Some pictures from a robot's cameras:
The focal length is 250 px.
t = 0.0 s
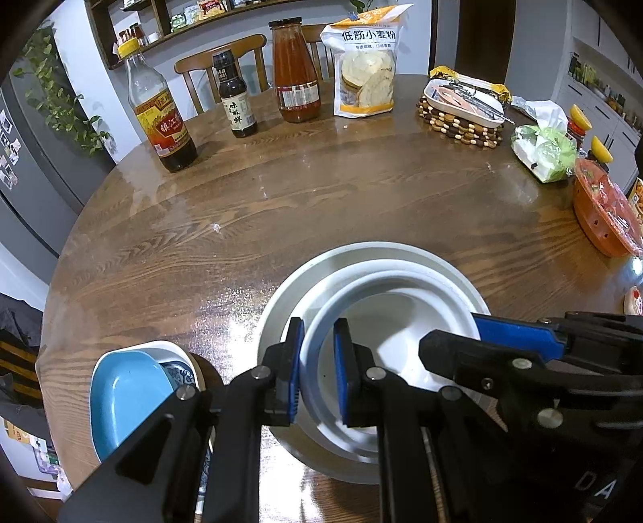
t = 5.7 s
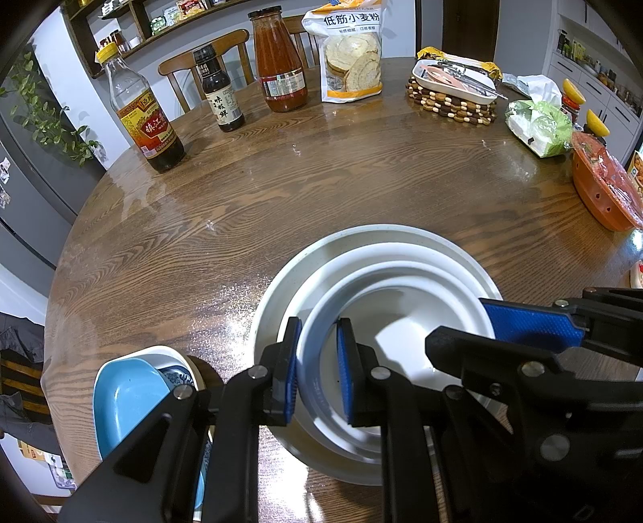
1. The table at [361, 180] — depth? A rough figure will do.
Roughly 24 cm.
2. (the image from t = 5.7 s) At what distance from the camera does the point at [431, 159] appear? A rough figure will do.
Roughly 25 cm.
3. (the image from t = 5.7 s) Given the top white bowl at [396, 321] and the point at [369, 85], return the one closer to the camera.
Should be the top white bowl at [396, 321].
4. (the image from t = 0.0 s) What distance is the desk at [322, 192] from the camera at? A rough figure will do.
27 cm from the camera.
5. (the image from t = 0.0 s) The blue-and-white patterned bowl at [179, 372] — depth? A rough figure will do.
17 cm, roughly.
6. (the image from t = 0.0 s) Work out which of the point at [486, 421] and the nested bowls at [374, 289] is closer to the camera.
The point at [486, 421] is closest.
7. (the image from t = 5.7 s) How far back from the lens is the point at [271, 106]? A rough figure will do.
It's roughly 34 cm from the lens.
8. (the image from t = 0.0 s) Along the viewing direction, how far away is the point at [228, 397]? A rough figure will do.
Its depth is about 7 cm.
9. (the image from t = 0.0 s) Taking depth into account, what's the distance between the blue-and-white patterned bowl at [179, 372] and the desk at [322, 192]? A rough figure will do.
Roughly 23 cm.
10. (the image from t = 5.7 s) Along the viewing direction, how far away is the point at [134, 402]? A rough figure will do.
Depth: 14 cm.
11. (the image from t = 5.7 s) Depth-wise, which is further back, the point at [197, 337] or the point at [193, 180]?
Farther: the point at [193, 180]
